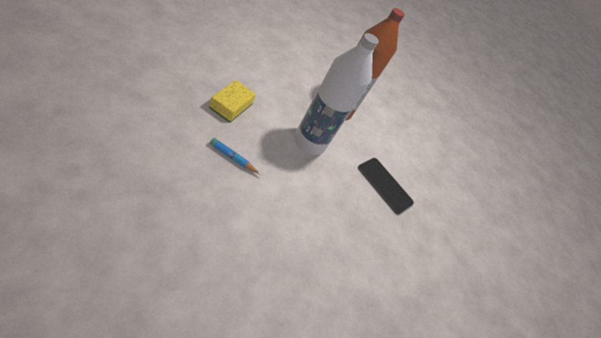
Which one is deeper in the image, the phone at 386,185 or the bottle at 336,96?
The phone.
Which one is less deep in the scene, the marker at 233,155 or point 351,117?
The marker at 233,155.
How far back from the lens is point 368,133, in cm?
About 103.3 cm.
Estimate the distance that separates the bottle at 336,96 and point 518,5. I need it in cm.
About 219.2 cm.
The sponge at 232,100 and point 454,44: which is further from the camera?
Point 454,44.
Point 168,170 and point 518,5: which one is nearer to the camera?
Point 168,170.
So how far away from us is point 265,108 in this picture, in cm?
About 94.2 cm.
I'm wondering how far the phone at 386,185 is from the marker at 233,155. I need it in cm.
About 38.8 cm.
